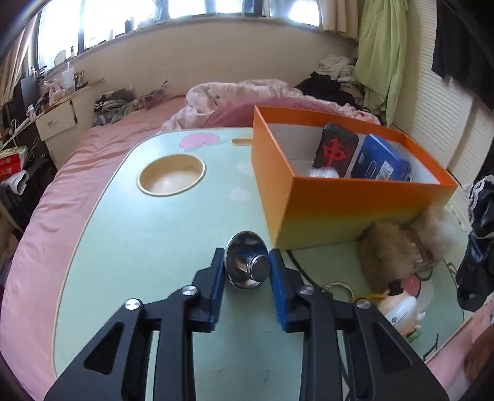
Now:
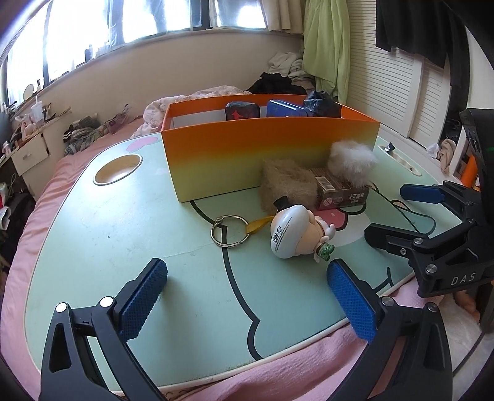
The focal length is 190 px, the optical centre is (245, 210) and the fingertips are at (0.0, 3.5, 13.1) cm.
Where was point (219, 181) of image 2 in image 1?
[324, 236]
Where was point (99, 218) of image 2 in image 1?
[156, 252]
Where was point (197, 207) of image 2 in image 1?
[294, 259]
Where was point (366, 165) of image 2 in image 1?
[451, 243]
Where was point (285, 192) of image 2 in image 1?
[398, 272]
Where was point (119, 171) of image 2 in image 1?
[170, 173]
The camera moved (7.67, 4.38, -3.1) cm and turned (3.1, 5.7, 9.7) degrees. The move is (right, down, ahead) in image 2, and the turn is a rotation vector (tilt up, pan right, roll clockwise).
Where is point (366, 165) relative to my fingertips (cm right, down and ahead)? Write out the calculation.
Same point in image 1: (451, 243)
Lens distortion: too large to triangulate
Depth ≈ 14.3 cm
Right of the camera ≈ 10.9 cm
Down from the camera ≈ -4.1 cm
From the fingertips = (right, down, depth) - fingertips = (10.9, -4.1, 14.3) - (0.0, 3.5, 13.1) = (10.9, -7.6, 1.2) cm
Between the fingers? no
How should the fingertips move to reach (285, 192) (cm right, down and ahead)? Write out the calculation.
Same point in image 1: (398, 272)
Lens distortion: too large to triangulate
Depth ≈ 14.4 cm
Right of the camera = (x - centre x) * depth / focal length = (285 - 245) * 14.4 / 190 = 3.0 cm
Down from the camera = (y - centre y) * depth / focal length = (192 - 210) * 14.4 / 190 = -1.4 cm
From the fingertips = (right, down, depth) - fingertips = (3.0, -1.4, 14.4) - (0.0, 3.5, 13.1) = (3.0, -4.9, 1.3) cm
Between the fingers? no
